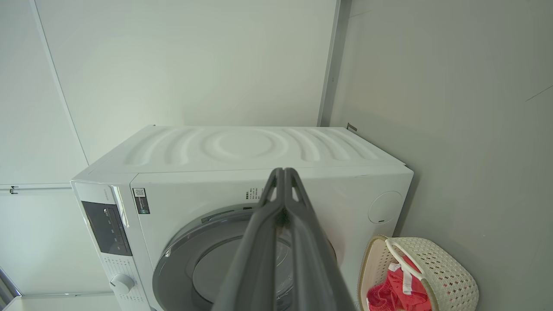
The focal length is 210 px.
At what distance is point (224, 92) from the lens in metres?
0.702

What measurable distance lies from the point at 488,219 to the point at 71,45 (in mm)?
1033

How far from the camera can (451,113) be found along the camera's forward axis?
1.228 ft

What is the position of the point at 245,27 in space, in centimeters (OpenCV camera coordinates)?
(-9.0, -38.1, 63.9)

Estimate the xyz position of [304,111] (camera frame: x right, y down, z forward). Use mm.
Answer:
(109, -158, 798)

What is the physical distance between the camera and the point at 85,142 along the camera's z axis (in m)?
0.694

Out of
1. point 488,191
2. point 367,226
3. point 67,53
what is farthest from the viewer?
point 67,53

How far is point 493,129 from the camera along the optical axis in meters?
0.308

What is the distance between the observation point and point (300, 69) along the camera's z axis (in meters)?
0.713

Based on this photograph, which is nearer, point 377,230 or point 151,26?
point 377,230

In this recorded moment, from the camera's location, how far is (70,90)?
621 millimetres

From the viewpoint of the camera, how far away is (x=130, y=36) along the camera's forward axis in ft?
1.955

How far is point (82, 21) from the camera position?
56.5 cm

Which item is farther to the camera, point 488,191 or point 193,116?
point 193,116

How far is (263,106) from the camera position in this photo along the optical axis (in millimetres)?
749

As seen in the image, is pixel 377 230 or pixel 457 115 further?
pixel 377 230

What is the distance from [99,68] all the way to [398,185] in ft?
2.836

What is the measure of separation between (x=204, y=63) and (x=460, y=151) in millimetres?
677

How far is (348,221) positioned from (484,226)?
8.80 inches

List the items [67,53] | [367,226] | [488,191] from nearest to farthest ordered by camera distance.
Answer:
[488,191] → [367,226] → [67,53]

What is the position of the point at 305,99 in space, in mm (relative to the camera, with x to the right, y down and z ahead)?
(107, -196, 764)

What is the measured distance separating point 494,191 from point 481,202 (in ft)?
0.097

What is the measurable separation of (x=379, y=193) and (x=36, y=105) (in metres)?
0.966
